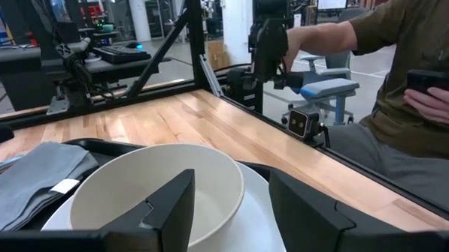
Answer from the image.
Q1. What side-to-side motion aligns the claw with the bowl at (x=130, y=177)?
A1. 11.5 cm to the left

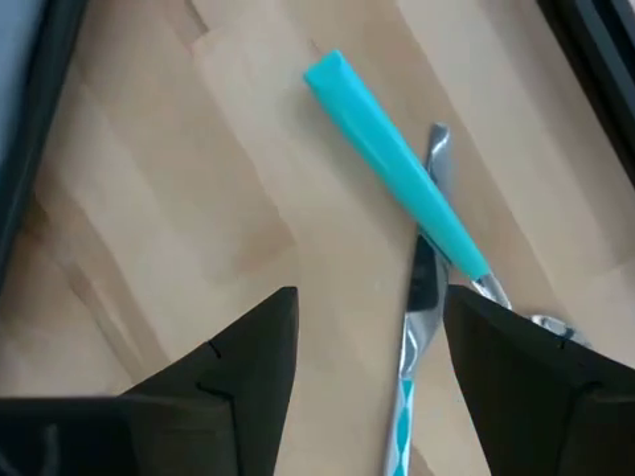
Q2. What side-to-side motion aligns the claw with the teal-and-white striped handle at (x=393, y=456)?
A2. 1.4 cm to the right

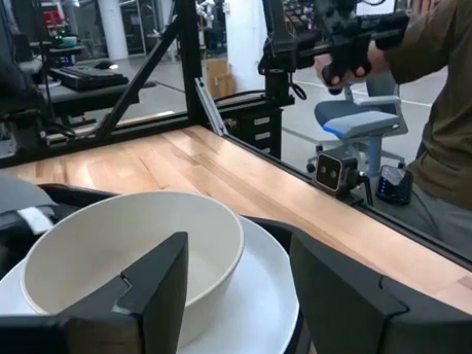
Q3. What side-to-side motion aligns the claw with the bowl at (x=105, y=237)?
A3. 11.1 cm to the left

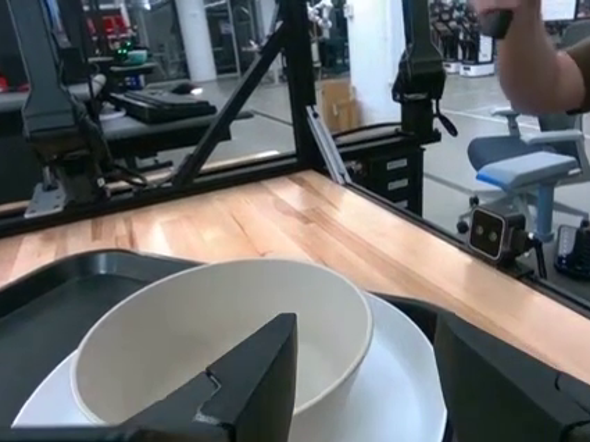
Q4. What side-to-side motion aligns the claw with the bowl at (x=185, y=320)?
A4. 11.1 cm to the left

